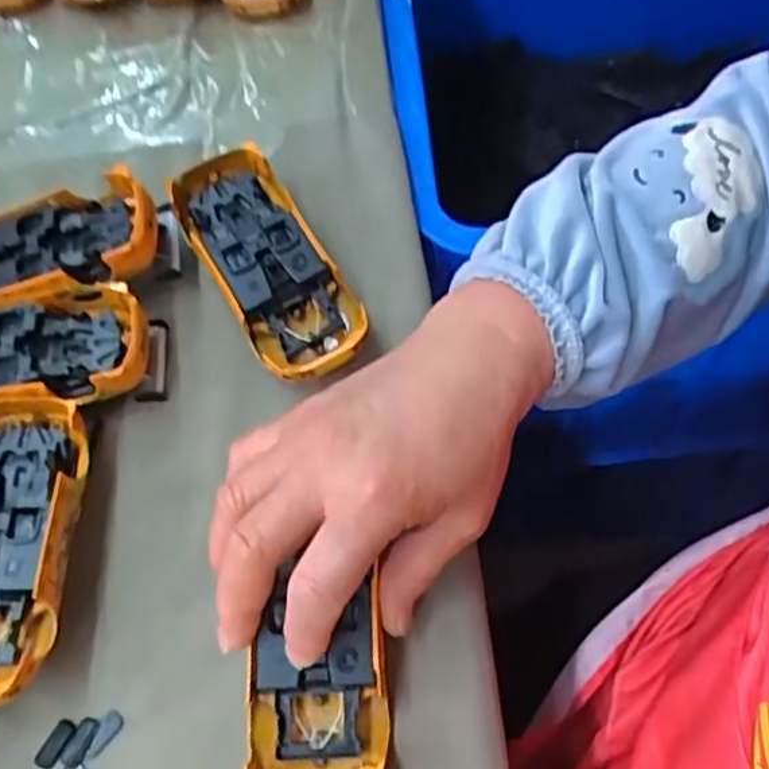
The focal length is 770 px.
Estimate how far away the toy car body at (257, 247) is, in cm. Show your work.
Edge pixels: (199, 163), (337, 370)
Actual span ~ 12.3 cm
Span in the image = sqrt((337 - 199)**2 + (370 - 163)**2) = 249 px
Depth = focal length * actual span / span in the image = 770 * 12.3 / 249 = 38.0 cm
